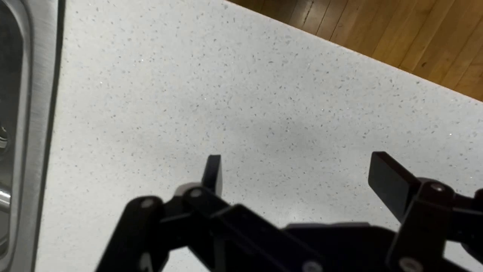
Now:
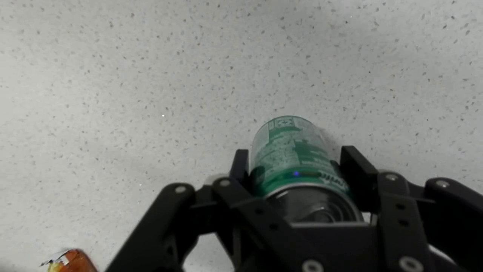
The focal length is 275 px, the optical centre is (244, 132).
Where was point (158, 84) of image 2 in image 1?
hidden
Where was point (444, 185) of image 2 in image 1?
on the gripper
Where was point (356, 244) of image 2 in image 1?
on the gripper
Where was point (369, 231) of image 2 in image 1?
on the gripper
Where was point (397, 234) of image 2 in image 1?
on the gripper
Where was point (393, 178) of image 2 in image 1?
on the gripper
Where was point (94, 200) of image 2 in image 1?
out of view
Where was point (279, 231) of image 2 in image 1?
on the gripper
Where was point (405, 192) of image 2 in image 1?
on the gripper
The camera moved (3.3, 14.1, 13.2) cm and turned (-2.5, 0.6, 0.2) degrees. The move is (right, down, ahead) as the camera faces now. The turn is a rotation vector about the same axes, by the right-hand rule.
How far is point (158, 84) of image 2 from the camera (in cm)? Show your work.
Same point in image 1: hidden, so can't triangulate
Estimated depth ≈ 23.9 cm
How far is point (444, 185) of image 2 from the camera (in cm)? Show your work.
Same point in image 1: it moves with the camera, so can't triangulate
Estimated depth ≈ 11.5 cm
